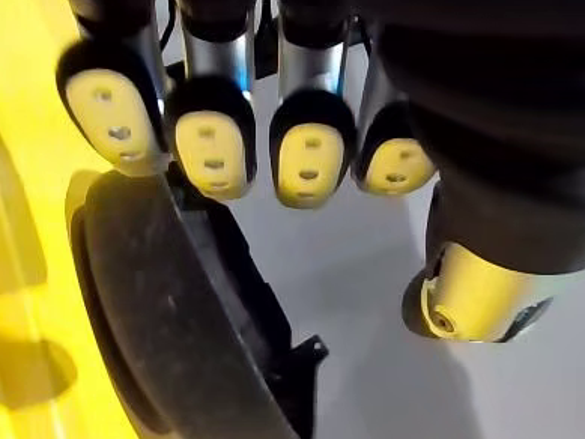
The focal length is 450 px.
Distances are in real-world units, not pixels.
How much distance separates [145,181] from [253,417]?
8.2cm

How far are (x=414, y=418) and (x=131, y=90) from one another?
2.674ft

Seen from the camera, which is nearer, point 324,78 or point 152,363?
point 324,78

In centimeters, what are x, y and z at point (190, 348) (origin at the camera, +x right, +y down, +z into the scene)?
(-3.1, 3.9, 14.1)

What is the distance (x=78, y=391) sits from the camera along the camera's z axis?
115mm

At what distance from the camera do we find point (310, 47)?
10.0 centimetres

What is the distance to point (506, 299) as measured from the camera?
0.252 ft

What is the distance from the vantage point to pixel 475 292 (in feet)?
0.258

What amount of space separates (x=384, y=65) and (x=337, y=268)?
29.98 inches

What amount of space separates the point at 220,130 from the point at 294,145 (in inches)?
0.68

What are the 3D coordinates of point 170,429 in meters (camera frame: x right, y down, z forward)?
(-0.041, 0.071, 0.160)

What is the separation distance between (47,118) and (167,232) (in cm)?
5.0

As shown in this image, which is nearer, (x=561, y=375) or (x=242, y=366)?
(x=242, y=366)

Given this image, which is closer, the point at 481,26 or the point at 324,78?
the point at 481,26

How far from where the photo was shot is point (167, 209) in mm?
144

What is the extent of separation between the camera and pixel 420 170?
0.335ft

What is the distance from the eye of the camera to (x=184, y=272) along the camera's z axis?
0.141 meters

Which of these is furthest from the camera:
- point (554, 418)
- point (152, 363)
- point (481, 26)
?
point (554, 418)

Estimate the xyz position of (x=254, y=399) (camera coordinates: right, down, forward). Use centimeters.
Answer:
(-1.2, 5.6, 14.5)

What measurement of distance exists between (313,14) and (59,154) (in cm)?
9.6

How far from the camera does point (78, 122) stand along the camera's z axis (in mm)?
99

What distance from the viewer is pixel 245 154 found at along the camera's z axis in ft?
0.371

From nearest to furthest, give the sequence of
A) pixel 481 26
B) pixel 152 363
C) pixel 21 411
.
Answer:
pixel 481 26 < pixel 21 411 < pixel 152 363
